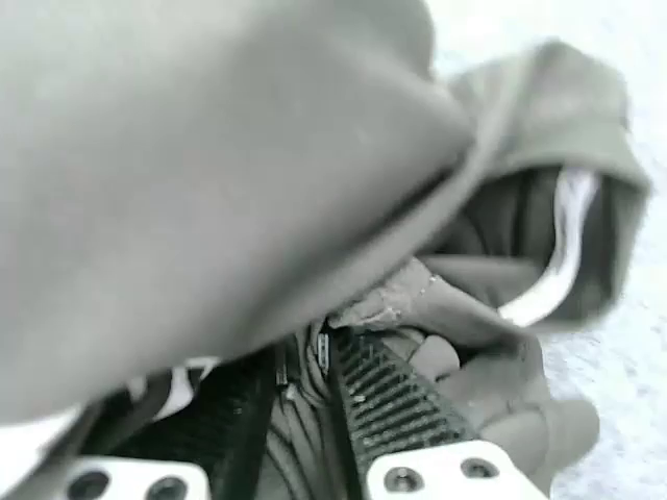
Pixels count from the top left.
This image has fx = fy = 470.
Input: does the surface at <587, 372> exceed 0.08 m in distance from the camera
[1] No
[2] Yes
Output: [2]
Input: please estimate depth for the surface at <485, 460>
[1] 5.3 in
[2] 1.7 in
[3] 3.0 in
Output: [3]
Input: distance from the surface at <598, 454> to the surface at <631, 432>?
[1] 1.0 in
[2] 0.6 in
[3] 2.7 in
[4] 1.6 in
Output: [2]
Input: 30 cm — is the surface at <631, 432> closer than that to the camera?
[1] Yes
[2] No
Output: [1]
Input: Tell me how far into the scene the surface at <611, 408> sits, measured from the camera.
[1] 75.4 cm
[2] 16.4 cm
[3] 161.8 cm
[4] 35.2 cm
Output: [2]
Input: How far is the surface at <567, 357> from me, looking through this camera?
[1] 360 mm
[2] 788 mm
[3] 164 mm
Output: [3]
